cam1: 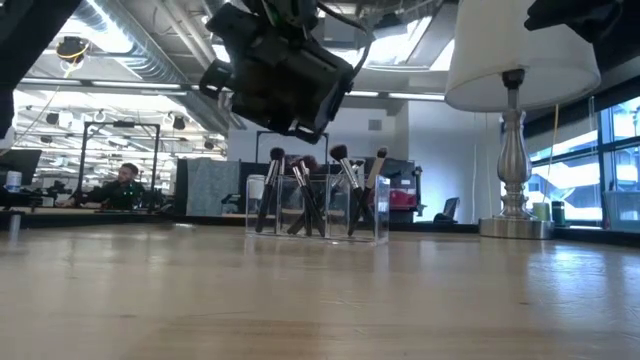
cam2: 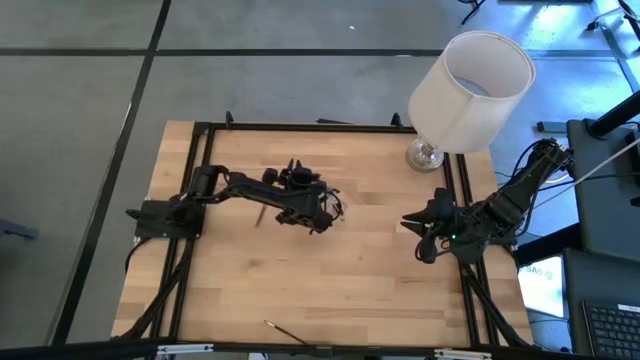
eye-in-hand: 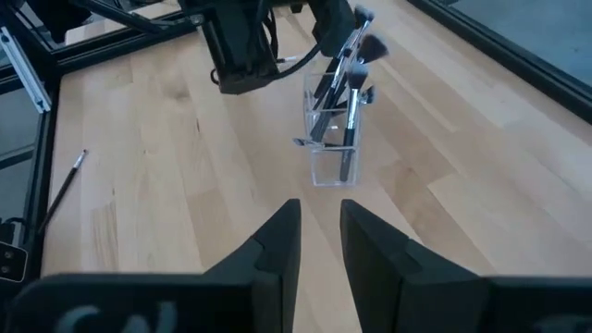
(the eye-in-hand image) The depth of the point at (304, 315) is 29.5 centimetres.
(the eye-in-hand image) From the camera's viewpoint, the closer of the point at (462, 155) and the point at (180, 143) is the point at (462, 155).
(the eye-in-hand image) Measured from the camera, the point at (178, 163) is 44.5 centimetres away.
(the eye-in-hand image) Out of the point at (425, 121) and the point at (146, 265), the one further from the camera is the point at (425, 121).
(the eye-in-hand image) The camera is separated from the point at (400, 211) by 34.5 centimetres.
